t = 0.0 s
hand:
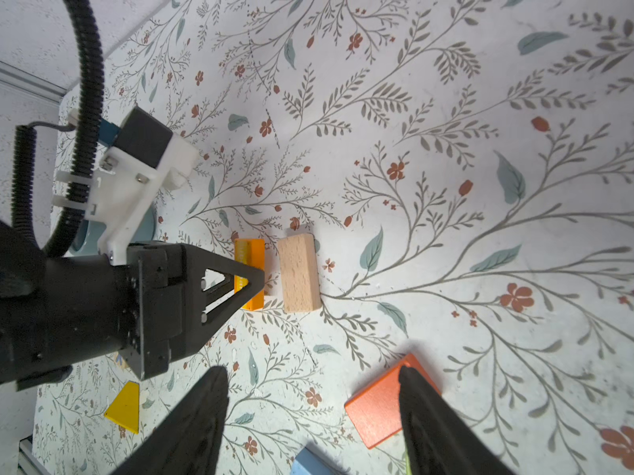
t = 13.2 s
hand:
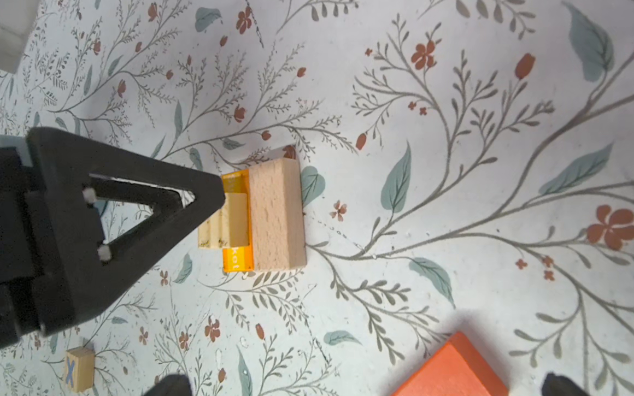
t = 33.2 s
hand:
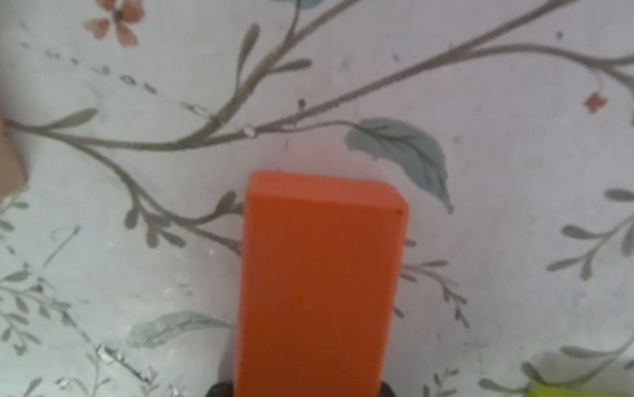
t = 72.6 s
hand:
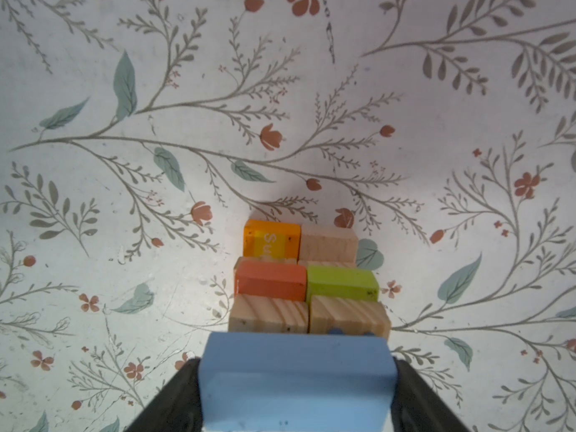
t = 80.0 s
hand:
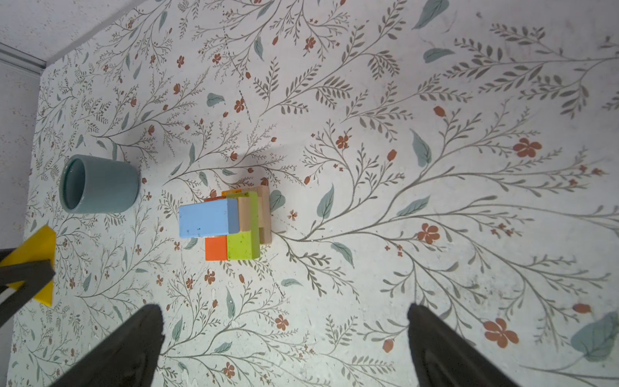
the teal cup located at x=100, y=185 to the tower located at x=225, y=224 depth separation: 10.7 cm
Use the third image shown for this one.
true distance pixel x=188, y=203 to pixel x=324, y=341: 3.9 cm
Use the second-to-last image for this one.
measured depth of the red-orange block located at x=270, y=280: 11.4 cm
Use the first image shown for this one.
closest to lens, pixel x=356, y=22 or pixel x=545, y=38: Pixel x=545, y=38
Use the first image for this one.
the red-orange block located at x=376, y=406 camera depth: 18.3 cm
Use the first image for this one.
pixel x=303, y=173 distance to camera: 24.2 cm
